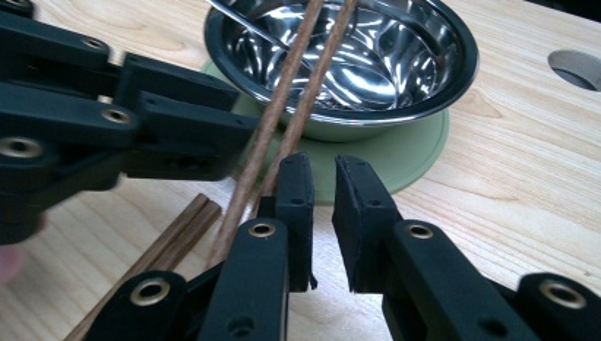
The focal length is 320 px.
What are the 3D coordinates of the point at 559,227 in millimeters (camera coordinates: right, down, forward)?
(132, 29, 162)

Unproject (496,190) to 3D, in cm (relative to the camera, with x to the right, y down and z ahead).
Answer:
(10.6, 1.1, 17.3)

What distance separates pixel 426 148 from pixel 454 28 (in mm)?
65

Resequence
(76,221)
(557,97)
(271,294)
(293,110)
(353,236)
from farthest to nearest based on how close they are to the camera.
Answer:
(557,97) > (76,221) > (293,110) > (353,236) > (271,294)

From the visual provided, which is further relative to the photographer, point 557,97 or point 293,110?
point 557,97

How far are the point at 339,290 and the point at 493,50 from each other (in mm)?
228

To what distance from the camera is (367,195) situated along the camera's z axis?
69mm

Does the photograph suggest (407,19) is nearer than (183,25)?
Yes

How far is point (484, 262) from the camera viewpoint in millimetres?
149

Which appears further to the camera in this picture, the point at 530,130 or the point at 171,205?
the point at 530,130

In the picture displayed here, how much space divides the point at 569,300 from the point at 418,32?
0.568ft

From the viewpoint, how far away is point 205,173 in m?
0.105

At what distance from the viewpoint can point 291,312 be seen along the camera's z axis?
5.17 inches

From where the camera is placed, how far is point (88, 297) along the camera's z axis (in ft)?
0.424

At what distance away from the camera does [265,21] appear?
19.3 centimetres

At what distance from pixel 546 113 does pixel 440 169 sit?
9.8cm

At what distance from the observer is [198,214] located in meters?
0.147

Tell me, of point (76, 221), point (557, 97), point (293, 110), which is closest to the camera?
point (293, 110)

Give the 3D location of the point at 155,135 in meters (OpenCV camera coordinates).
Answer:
(-0.040, -0.010, 0.087)

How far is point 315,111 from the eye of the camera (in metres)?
0.125

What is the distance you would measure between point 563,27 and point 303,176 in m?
0.326

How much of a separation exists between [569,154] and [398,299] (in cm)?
19.5

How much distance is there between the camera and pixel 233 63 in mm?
141
